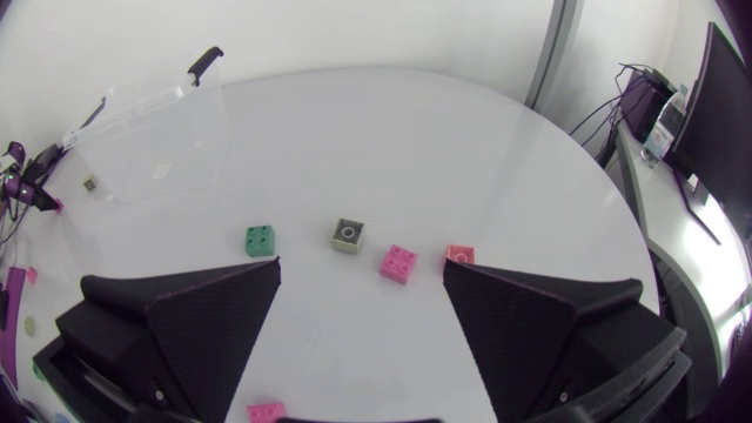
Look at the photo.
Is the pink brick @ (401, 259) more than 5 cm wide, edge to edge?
no
